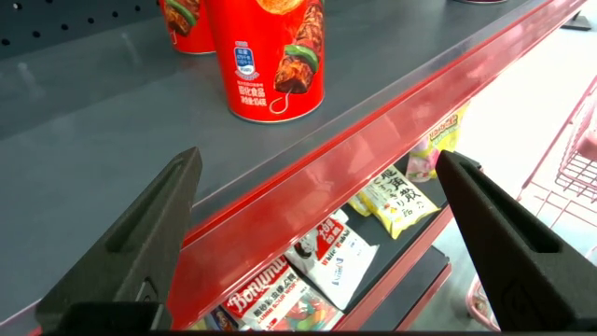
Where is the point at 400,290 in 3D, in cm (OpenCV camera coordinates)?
(30.7, 36.5, 94.4)

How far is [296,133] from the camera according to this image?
0.185 m

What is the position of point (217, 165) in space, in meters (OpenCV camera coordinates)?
(-0.046, -0.003, 0.169)

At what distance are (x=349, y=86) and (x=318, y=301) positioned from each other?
0.397 meters

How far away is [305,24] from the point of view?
0.525 feet

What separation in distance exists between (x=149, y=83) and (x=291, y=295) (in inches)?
15.36

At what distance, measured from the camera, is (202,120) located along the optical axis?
0.202 metres

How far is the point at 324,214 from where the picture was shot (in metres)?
0.185

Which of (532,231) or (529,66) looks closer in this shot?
(532,231)

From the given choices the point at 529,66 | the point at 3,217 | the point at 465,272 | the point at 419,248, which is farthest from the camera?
the point at 529,66

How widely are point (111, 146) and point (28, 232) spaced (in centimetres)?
6.4

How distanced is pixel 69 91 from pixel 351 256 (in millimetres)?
476

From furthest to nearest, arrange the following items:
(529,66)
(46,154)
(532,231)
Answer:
(529,66) > (46,154) > (532,231)

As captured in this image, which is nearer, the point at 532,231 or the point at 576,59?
the point at 532,231

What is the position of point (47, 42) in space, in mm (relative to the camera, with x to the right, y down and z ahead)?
(-253, -129, 302)

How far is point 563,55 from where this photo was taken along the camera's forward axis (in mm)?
2186

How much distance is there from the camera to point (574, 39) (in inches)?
92.15

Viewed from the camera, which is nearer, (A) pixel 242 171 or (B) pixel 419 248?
(A) pixel 242 171

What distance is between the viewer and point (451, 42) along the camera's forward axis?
0.269m

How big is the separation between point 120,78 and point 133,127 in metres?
0.078

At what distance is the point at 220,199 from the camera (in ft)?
0.497

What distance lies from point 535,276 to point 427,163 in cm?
64.7

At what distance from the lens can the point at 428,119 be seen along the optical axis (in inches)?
9.37
